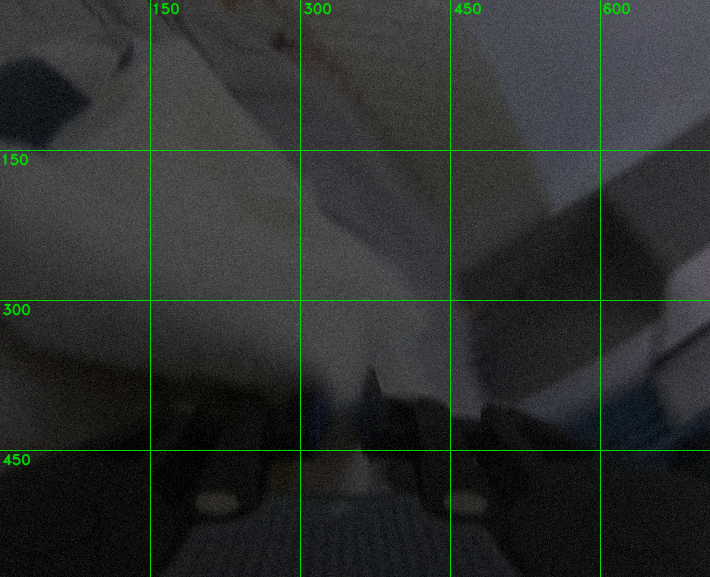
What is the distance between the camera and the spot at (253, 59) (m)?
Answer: Approx. 0.60 m
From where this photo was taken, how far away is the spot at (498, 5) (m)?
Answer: Approx. 0.97 m
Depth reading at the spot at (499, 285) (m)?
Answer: Approx. 1.73 m
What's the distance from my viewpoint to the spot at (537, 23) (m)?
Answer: Approx. 1.02 m
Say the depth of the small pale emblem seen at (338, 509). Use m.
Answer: Approx. 0.06 m
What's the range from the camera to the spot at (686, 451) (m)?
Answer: Approx. 1.60 m
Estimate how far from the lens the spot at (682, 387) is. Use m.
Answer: Approx. 1.75 m
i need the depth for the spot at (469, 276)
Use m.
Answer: Approx. 1.63 m
